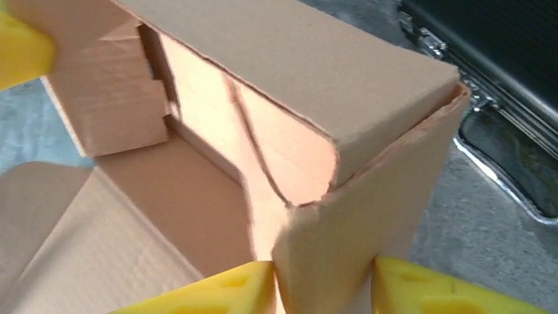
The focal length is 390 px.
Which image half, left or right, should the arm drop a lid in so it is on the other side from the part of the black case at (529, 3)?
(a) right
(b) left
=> b
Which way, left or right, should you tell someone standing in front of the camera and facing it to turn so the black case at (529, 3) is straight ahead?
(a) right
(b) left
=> b
